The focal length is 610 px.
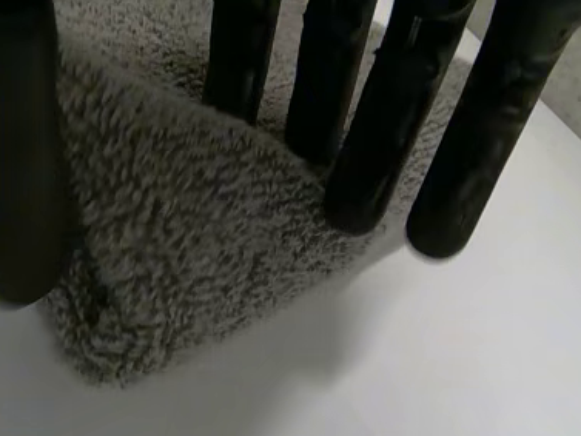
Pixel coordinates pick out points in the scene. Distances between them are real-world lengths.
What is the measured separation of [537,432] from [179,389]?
140 mm

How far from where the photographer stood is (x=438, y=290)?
0.237 m

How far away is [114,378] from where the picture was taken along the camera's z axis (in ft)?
0.398

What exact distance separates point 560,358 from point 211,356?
0.589ft

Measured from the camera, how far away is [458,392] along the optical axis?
0.196 metres

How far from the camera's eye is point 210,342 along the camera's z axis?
5.63 inches

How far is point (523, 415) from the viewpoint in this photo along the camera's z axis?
0.692 ft

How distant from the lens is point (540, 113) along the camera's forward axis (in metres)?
0.590

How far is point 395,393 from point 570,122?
1.726 ft

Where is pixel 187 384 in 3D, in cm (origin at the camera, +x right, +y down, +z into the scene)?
(-2.3, 3.7, 13.1)

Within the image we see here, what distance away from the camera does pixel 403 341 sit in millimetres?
198

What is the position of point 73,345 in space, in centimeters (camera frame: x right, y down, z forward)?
(-4.4, 2.6, 11.9)

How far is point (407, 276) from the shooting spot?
9.05 inches

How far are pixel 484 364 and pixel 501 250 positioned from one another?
99mm

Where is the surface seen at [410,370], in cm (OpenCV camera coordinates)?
(3.7, 4.8, 18.9)

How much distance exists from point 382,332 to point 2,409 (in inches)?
4.84

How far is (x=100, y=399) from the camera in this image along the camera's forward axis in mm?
116
